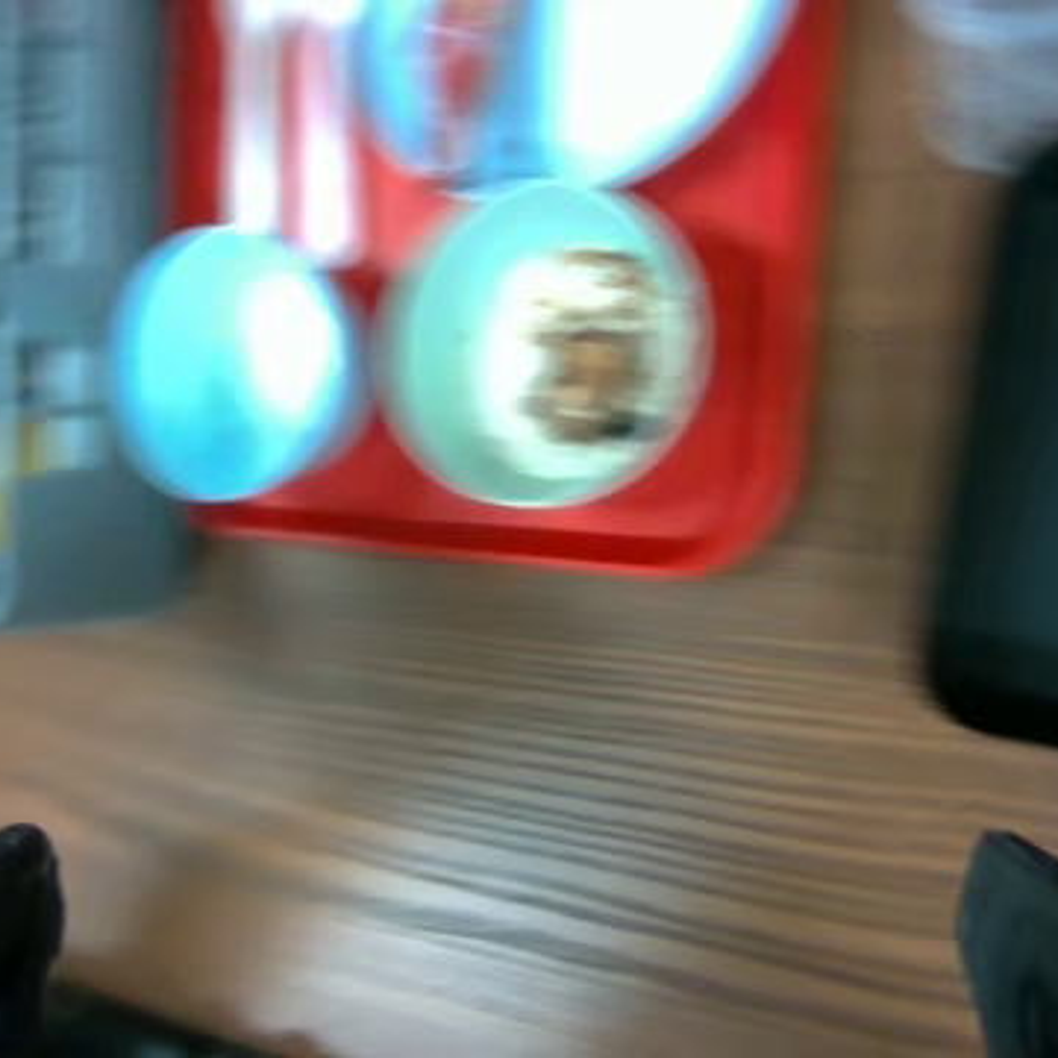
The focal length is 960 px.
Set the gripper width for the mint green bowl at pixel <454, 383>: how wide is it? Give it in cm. I'd estimate 12.5 centimeters.
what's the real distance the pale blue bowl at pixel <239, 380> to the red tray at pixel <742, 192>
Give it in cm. I get 25.0 centimeters.
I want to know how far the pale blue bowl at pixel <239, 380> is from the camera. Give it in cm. Approximately 46.6 centimeters.
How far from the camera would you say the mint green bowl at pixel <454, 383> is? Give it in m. 0.394 meters or so.
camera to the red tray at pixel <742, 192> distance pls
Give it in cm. About 36.0 centimeters.
